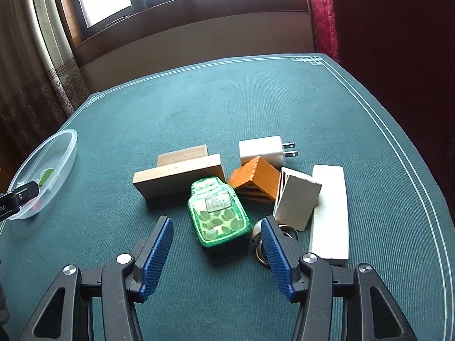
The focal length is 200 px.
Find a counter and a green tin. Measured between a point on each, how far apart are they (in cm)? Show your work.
Counter: pixel (249, 96), depth ≈ 31.2 cm
Green tin: pixel (217, 215), depth ≈ 15.3 cm
Offset across the image ≈ 16.5 cm
Depth offset = 31.2 − 15.3 = 15.9 cm
Distance = √(offset across the image² + depth offset²) = √(16.5² + 15.9²) = 22.9 cm
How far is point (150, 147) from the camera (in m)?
0.27
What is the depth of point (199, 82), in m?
0.39
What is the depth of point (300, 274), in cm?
7.0
